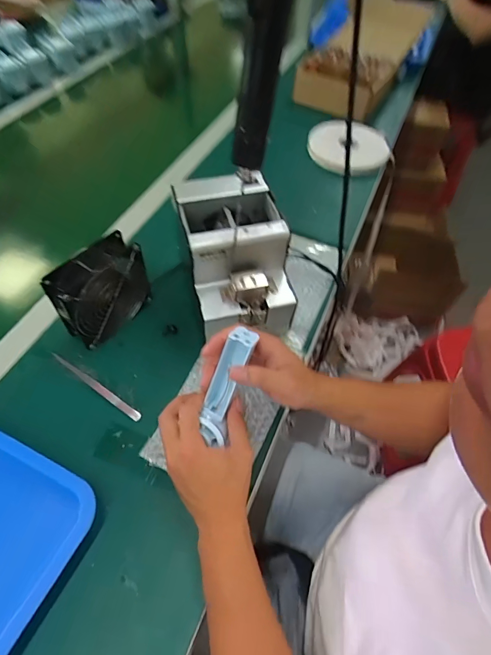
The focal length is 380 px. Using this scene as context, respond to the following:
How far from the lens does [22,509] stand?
523 millimetres

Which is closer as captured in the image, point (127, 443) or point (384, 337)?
point (127, 443)

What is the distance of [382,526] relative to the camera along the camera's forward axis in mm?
325

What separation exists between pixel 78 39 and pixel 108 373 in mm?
1023

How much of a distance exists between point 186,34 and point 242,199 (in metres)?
1.241

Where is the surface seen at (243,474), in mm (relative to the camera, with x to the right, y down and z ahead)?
(-2, 147, 378)

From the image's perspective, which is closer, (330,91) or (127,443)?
(127,443)

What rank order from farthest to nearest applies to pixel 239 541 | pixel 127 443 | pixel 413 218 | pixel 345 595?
pixel 413 218, pixel 127 443, pixel 239 541, pixel 345 595

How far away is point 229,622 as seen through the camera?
0.343m

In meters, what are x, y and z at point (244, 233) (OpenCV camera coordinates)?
(-0.002, -0.113, 0.452)

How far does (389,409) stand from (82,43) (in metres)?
1.224

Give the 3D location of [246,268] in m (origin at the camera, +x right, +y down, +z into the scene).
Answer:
(0.001, -0.075, 0.483)

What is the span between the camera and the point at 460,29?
4.135ft

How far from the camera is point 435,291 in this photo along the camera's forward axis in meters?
1.366

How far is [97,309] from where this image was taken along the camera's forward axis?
47.4 cm

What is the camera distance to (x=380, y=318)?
55.58 inches

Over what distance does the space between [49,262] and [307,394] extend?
1.852 meters

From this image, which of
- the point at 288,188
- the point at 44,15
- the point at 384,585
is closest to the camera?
the point at 384,585

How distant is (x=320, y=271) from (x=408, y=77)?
0.731 meters

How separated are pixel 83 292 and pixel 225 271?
170mm

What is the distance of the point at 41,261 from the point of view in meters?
1.844

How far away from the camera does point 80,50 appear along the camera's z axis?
1.035 meters

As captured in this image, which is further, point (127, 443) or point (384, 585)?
point (127, 443)
